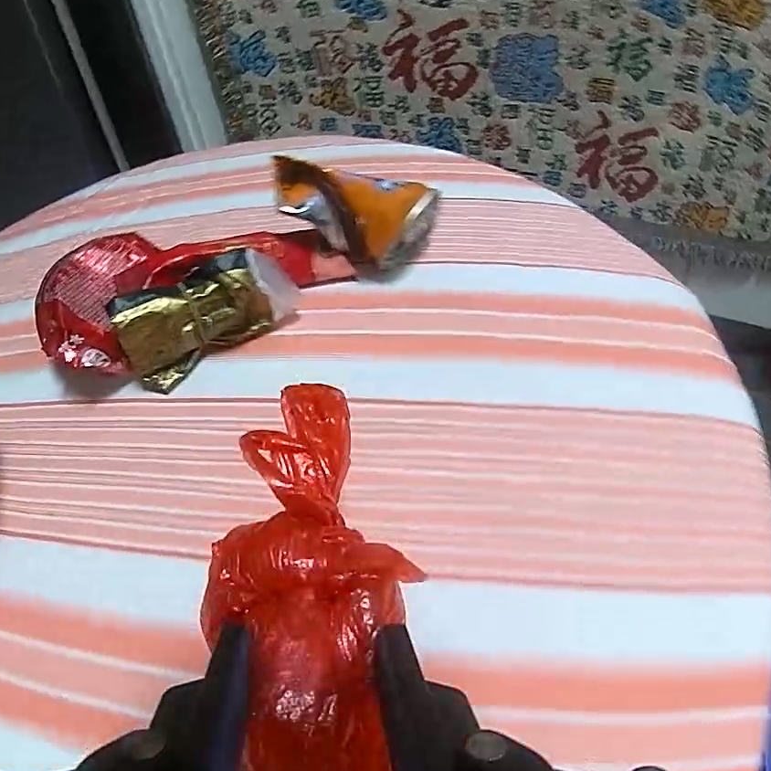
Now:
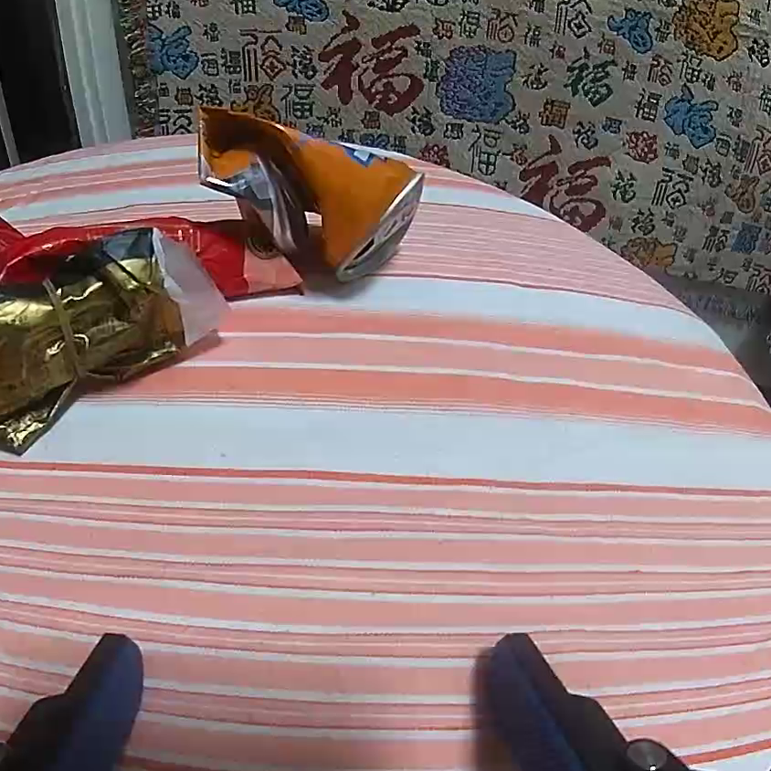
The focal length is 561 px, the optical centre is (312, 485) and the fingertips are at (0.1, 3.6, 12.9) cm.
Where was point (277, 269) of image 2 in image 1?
[336, 264]
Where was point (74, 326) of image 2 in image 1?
[200, 312]
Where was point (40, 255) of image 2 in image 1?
[173, 265]
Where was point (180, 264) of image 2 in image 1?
[267, 270]
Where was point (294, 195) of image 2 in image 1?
[344, 213]
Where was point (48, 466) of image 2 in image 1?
[186, 400]
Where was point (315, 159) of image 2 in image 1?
[354, 190]
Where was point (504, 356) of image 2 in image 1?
[502, 319]
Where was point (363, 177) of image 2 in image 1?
[386, 200]
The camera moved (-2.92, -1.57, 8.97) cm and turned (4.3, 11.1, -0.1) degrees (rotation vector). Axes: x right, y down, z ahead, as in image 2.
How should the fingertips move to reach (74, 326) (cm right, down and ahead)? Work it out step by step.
Match in image 1: (200, 312)
Lens distortion: large, but it has little effect on this depth
Corrected for the turn = (200, 312) rotated by (-4.3, -11.1, 0.1) degrees = (85, 348)
Parallax in y = 348 - 326 = 22 px
Pixels from centre = 348 - 485 = -137 px
Depth = (focal length * move down - pixels from centre * move ahead) / parallax = (561 * (-1.57) - (-137) * 8.97) / 22 = (-880.77 - (-1228.89)) / 22 = 348.12 / 22 = 15.8 cm
Right of the camera: about -7.5 cm
Down from the camera: about -5.0 cm
From the fingertips = (right, down, depth) - fingertips = (-7.5, -5.0, 15.8) - (0.1, 3.6, 12.9) = (-7.6, -8.6, 2.9) cm
Would the fingertips close on that exact spot? no
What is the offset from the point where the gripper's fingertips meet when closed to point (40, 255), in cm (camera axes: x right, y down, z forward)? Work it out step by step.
Match in image 1: (173, 265)
Lens distortion: too large to triangulate
Depth by eye: about 15.5 cm
Right of the camera: about -8.8 cm
Down from the camera: about -7.5 cm
From the fingertips = (right, down, depth) - fingertips = (-8.8, -7.5, 15.5) - (0.1, 3.6, 12.9) = (-8.9, -11.1, 2.6) cm
Would the fingertips close on that exact spot? no
